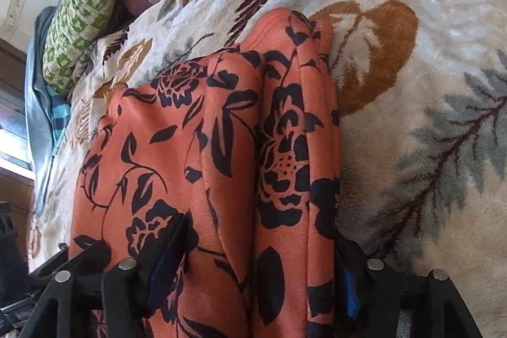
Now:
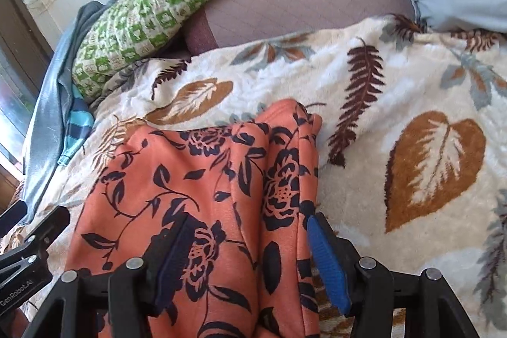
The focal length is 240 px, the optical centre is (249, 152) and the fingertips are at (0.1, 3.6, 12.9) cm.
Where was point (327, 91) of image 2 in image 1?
[215, 20]
